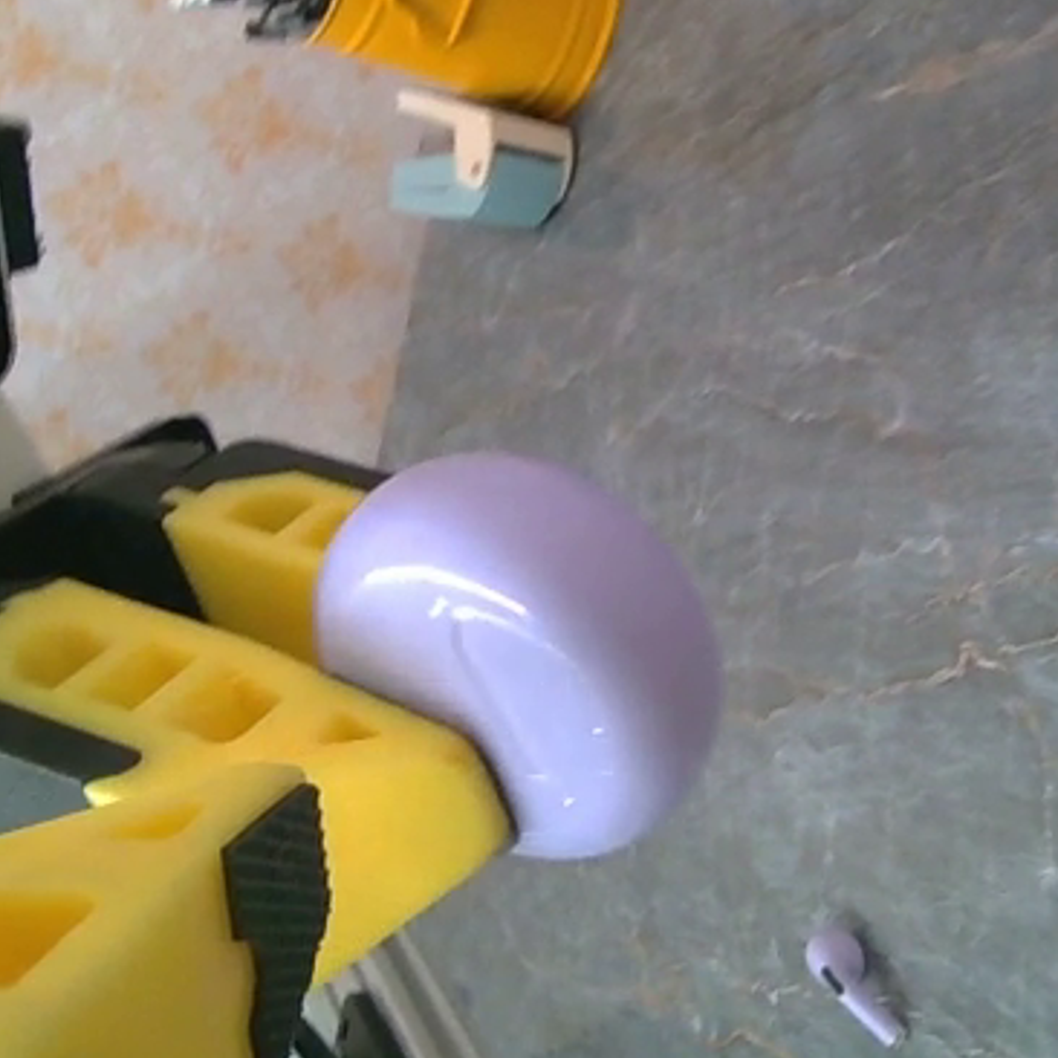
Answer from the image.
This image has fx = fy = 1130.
The case near (527, 654) is at a depth of 11.3 centimeters.
Side to side, the width of the case near (527, 654) is about 3.0 centimeters.
Based on the photo, the length of the case near (527, 654) is estimated at 4.6 centimeters.
